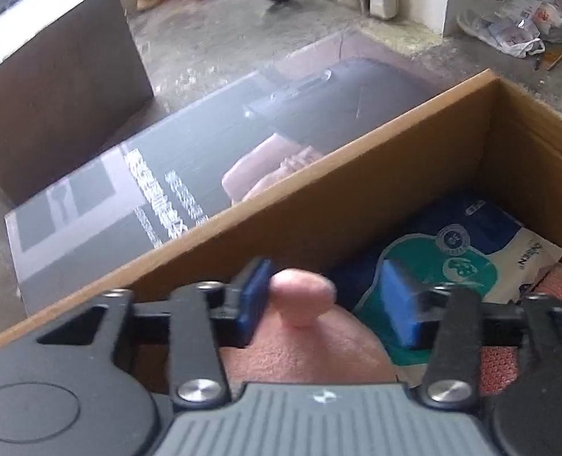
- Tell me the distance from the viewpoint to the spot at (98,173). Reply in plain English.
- Roughly 47.6 centimeters from the viewpoint.
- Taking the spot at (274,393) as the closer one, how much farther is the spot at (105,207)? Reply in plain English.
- 38.1 centimeters farther.
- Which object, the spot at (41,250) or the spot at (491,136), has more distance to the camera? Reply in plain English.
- Looks like the spot at (41,250).
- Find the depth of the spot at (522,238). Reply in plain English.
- Its depth is about 25.5 centimeters.
